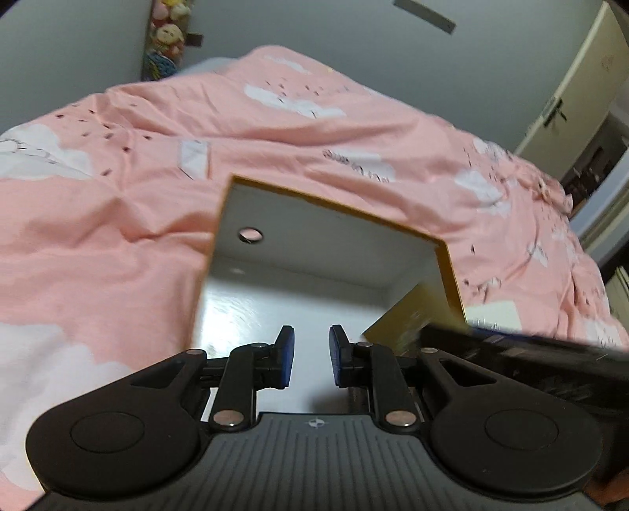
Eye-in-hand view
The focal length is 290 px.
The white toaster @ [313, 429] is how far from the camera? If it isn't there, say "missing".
missing
